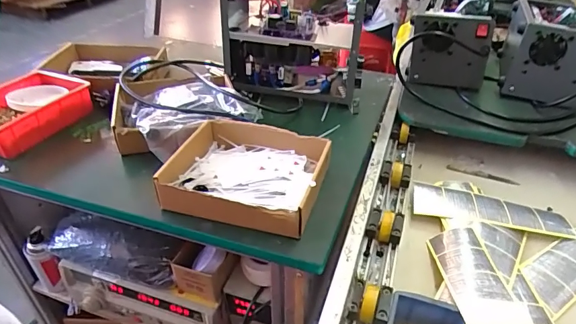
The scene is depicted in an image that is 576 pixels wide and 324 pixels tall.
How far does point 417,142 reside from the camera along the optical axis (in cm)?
86.4

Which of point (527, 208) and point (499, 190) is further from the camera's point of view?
point (499, 190)

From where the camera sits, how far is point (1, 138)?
0.68 meters

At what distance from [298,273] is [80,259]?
47.4 cm

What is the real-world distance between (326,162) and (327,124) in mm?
195

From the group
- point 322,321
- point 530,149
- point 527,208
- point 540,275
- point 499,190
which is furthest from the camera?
point 530,149

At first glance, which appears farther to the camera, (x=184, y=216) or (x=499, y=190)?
(x=499, y=190)

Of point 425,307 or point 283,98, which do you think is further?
point 283,98

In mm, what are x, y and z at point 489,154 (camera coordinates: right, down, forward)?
(450, -17, 874)

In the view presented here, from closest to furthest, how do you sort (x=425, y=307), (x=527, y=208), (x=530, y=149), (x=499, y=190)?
1. (x=425, y=307)
2. (x=527, y=208)
3. (x=499, y=190)
4. (x=530, y=149)

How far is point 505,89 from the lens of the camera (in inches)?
35.89

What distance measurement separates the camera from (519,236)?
649 millimetres

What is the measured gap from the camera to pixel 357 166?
0.71 m

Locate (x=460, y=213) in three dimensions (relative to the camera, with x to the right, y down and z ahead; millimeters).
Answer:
(301, 90, 683)

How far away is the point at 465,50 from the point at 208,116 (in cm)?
58.6

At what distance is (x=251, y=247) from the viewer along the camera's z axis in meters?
0.54

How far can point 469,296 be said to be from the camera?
50.6 centimetres

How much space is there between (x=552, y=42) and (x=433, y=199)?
45.9 centimetres

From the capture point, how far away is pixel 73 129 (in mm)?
776

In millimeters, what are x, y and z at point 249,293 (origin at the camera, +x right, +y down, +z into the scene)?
(-68, 238, 733)

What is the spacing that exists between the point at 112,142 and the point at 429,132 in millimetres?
628

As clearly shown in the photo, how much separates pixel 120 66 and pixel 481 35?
0.80 m

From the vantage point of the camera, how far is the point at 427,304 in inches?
19.84
